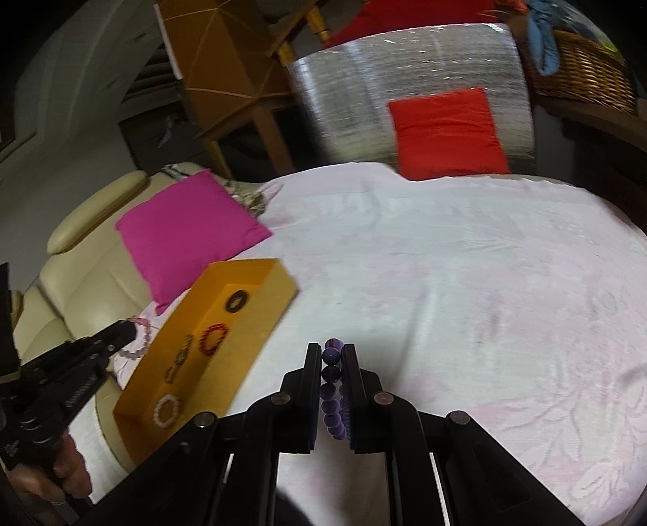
**Do you think point (370, 378) or point (163, 217) is closer to the camera?**
Should be point (370, 378).

**distance from point (370, 378) to point (146, 247)? [inches]**
The distance is about 28 inches.

**How much is the distance from point (253, 352) to point (375, 428)? [inches]**
11 inches

**I want to know how far point (234, 418) is from point (156, 295). [inches]**
My estimate is 25 inches.

**Is it point (146, 247) or point (375, 428) that's closer to the camera?**
That's point (375, 428).

